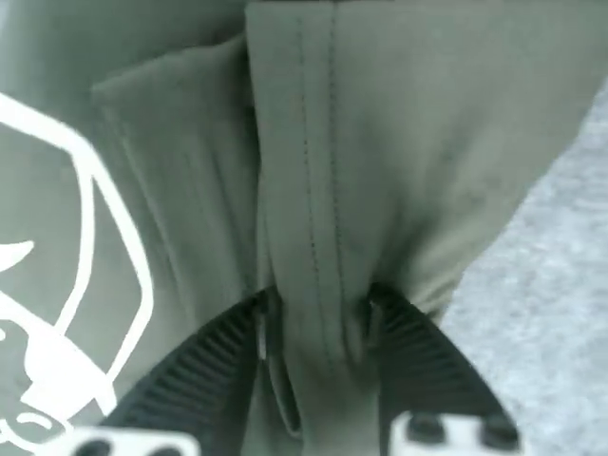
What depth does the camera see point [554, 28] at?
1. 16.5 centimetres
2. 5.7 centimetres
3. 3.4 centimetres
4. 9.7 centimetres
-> 4. 9.7 centimetres
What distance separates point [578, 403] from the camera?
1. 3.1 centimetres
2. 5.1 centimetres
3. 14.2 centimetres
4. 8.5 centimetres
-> 3. 14.2 centimetres
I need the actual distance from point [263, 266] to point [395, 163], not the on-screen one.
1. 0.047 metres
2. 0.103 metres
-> 1. 0.047 metres
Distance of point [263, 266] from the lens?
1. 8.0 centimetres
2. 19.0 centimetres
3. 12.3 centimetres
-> 3. 12.3 centimetres
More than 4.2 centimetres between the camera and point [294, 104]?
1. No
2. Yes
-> 2. Yes
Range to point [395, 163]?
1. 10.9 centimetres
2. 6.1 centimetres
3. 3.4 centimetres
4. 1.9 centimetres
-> 1. 10.9 centimetres
